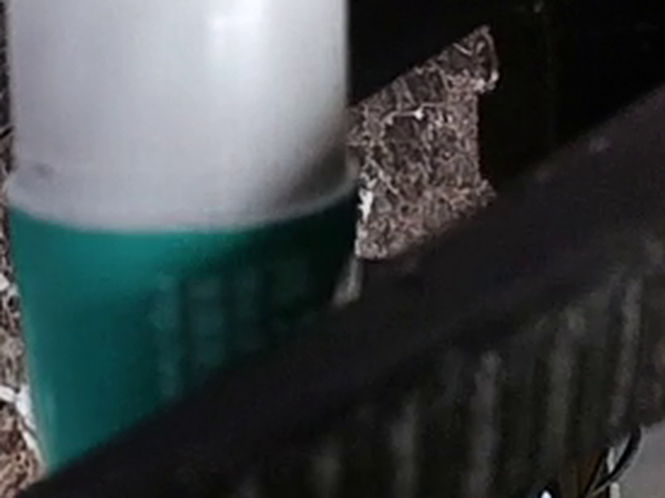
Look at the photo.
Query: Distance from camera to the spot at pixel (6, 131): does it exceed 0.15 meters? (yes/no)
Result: yes
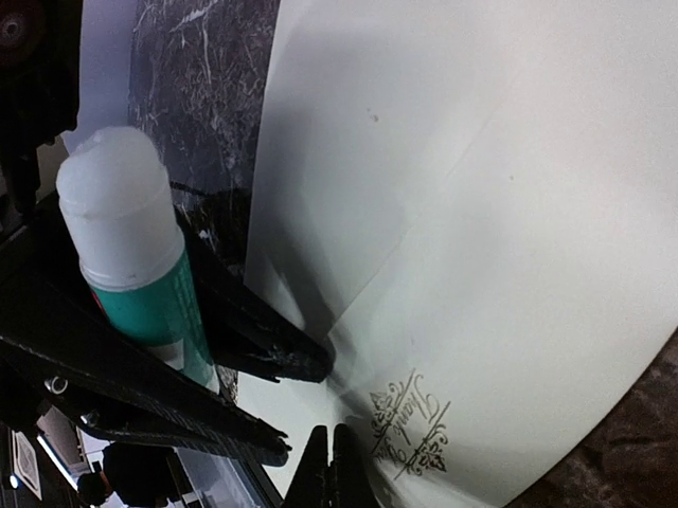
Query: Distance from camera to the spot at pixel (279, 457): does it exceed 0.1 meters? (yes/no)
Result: no
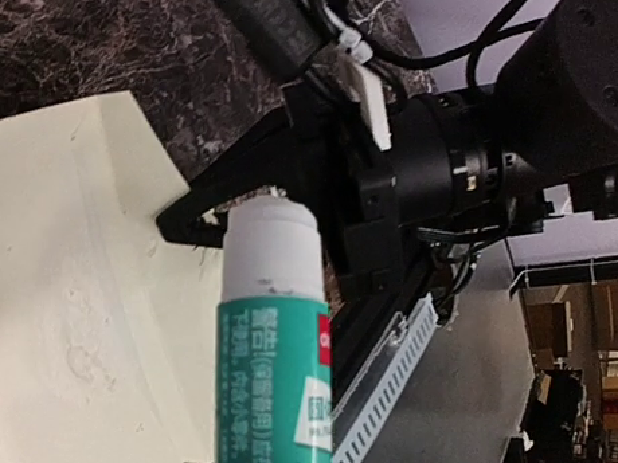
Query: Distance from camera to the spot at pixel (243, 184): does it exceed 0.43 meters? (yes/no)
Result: no
